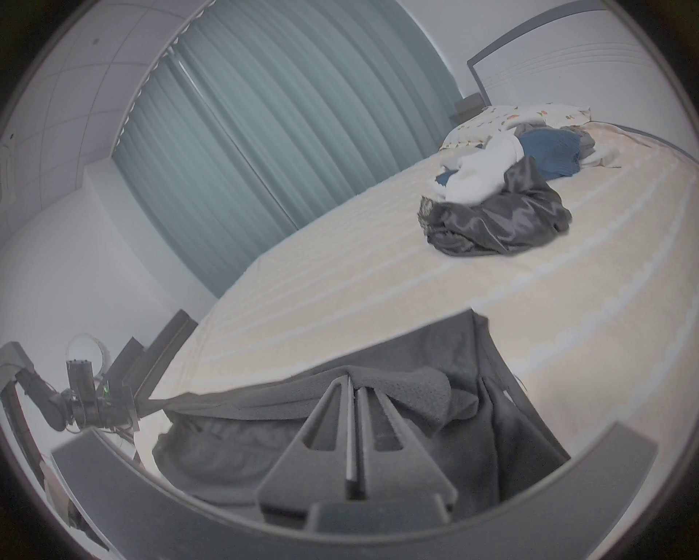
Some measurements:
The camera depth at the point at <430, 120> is 107.1cm.
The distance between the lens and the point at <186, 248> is 178.3cm.
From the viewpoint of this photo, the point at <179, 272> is 182.5cm away.
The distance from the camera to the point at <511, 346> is 12.2cm.
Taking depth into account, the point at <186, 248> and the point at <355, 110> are 224.9cm apart.
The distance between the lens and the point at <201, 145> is 116.0cm.
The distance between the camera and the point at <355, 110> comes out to 105.8cm.
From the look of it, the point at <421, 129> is 111.2cm from the camera.
